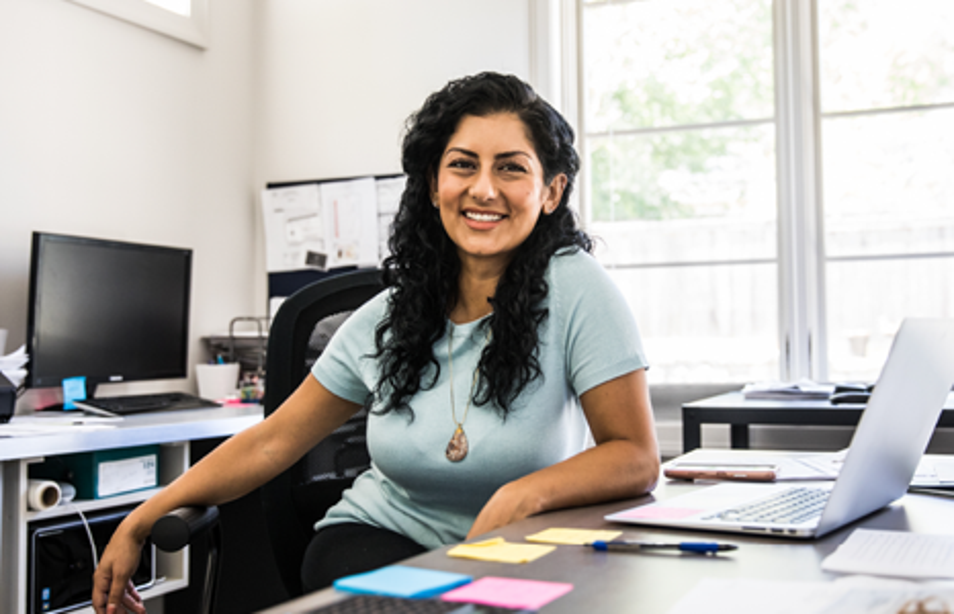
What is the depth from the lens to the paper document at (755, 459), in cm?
133.4
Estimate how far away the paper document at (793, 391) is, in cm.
234.4
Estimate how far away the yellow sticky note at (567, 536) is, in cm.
82.0
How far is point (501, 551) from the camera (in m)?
0.747
